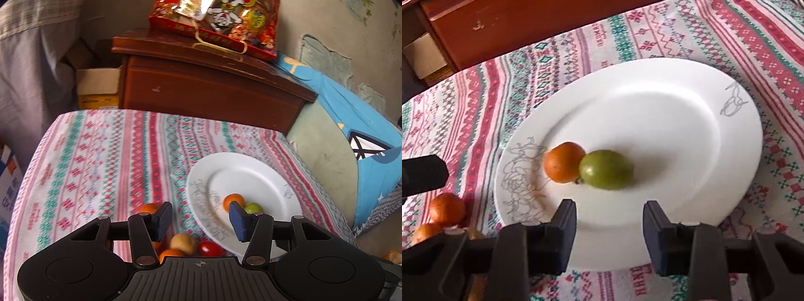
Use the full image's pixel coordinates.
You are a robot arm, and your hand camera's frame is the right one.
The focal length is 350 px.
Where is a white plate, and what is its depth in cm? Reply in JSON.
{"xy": [686, 111], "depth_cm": 26.8}
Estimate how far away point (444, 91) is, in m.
0.424
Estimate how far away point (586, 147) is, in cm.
27.8
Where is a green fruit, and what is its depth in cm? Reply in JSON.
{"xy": [606, 168], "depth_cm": 22.3}
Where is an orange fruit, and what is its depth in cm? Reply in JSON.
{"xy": [565, 168], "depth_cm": 24.3}
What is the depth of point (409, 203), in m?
0.297
